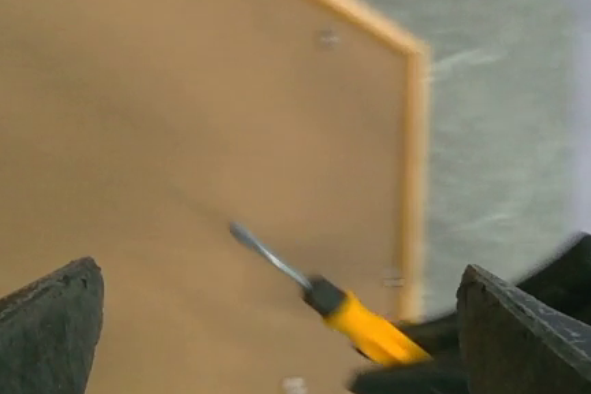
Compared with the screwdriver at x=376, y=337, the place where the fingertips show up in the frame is higher.
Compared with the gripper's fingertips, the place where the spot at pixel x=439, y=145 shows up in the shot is higher.
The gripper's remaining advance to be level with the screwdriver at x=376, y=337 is 4 cm.
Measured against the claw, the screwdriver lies right.
